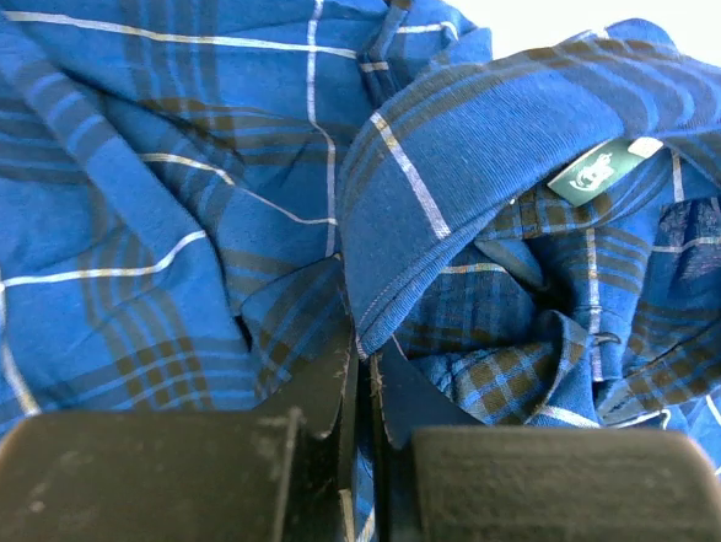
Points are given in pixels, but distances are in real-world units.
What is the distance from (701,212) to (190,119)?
0.802 feet

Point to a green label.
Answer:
(592, 171)

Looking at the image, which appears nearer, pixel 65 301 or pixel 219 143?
pixel 65 301

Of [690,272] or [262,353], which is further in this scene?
[690,272]

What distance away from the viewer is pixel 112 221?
0.651ft

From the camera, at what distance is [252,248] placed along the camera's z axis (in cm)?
20.0

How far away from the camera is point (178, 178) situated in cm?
20.5

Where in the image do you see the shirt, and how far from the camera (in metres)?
[181,168], 0.206 metres

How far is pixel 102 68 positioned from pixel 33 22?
0.028 m

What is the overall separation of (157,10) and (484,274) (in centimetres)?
18.6

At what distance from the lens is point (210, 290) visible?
0.648ft

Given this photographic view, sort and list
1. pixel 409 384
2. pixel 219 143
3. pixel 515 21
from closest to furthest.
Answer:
pixel 409 384 → pixel 219 143 → pixel 515 21

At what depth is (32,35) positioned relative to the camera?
19.3 centimetres

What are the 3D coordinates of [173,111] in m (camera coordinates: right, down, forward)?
(-0.085, -0.073, 0.216)

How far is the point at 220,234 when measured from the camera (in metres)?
0.198

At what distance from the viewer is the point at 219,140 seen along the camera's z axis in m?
0.228

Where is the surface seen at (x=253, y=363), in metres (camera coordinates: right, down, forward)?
(-0.046, 0.039, 0.205)

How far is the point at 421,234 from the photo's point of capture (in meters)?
0.112

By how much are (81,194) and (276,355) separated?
10.5cm
